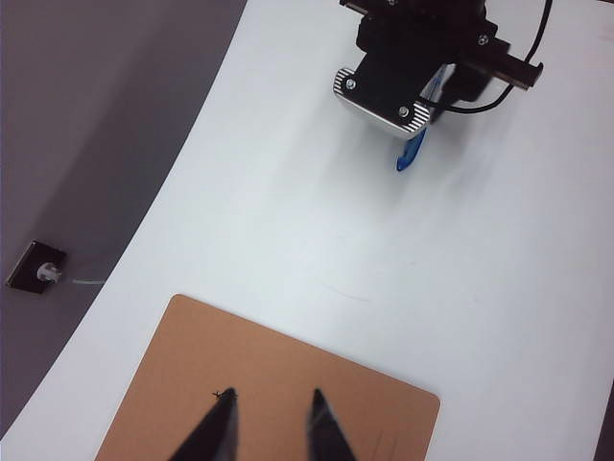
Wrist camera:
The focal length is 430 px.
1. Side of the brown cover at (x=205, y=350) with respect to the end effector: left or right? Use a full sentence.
With respect to the fingers, the brown cover is located on the left.
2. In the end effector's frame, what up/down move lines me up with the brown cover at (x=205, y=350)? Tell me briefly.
Move the gripper 20.2cm down.
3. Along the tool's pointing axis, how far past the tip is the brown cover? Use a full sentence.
The gripper's remaining advance to be level with the brown cover is 22.4cm.
